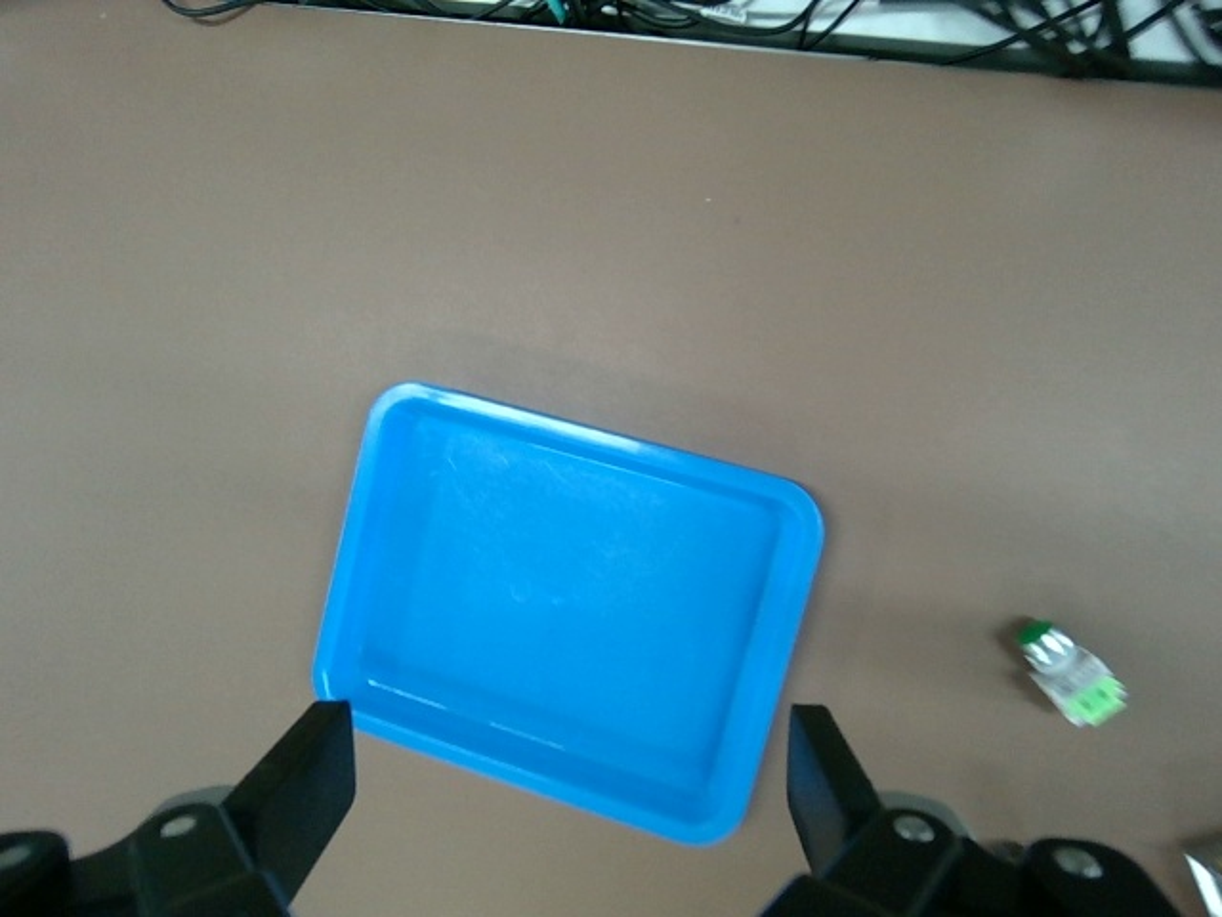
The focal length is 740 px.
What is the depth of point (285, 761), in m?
0.12
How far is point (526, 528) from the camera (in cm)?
54.9
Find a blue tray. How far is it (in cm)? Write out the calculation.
Pixel: (566, 602)
Opposite edges: (338, 549), (783, 674)
Span in the image = √((783 − 338)² + (674 − 549)²) = 462 px
Real span ≈ 33.2 cm
Depth = focal length × real span ÷ span in the image = 740 × 33.2 ÷ 462 = 53.2 cm
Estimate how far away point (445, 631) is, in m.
0.56
